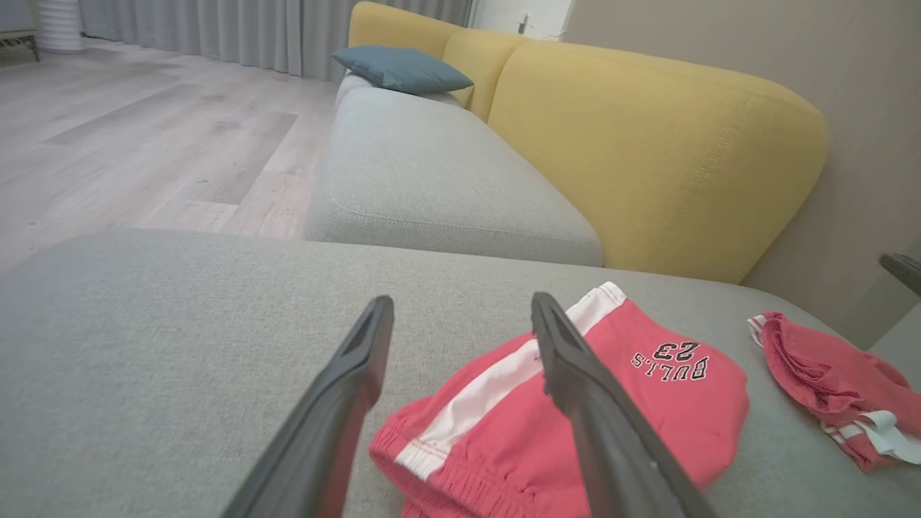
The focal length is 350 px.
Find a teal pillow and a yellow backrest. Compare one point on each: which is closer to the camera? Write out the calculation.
Teal pillow: pixel (404, 70), depth ≈ 147.5 cm
Yellow backrest: pixel (676, 144), depth ≈ 62.4 cm
Compare the depths: 62.4 < 147.5
Closer: yellow backrest
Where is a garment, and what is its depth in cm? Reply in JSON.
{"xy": [475, 447], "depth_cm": 17.4}
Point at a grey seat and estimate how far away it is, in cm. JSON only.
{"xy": [174, 329], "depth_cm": 24.9}
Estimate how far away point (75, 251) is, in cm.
30.2
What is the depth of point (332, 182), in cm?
61.5
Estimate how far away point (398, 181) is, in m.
0.631
